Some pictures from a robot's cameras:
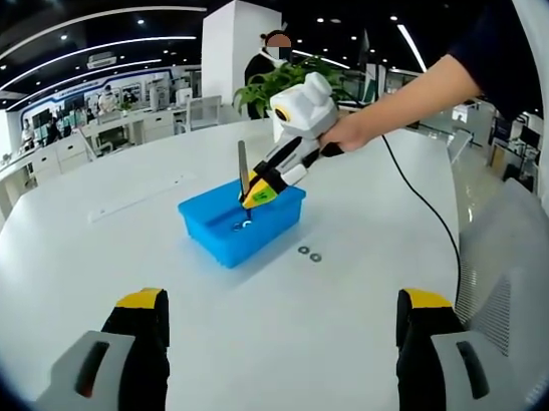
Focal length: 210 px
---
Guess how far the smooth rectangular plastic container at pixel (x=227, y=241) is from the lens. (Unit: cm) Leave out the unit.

23.0

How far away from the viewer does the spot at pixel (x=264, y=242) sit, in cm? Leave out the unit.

29.4

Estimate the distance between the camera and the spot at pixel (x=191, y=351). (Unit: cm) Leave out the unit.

15.7

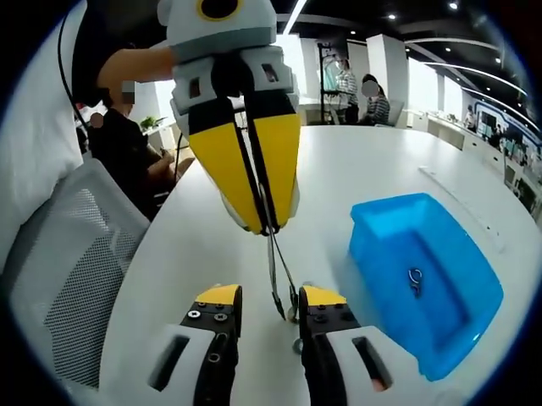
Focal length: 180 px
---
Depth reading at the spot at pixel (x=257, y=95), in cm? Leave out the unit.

7.7

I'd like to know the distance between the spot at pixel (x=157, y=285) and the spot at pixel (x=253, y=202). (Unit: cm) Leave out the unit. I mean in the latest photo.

17.6

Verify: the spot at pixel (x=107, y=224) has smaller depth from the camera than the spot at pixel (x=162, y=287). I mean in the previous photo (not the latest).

no

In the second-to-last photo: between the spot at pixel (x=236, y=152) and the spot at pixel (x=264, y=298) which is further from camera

spot at pixel (x=236, y=152)

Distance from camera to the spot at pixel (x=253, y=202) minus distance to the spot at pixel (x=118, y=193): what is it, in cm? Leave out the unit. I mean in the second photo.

-14.6

